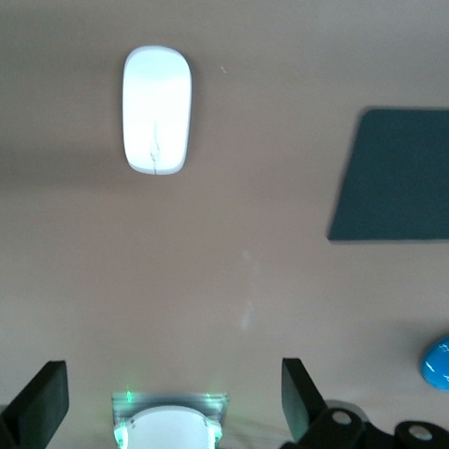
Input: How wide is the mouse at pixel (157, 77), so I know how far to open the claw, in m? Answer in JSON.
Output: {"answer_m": 0.062}
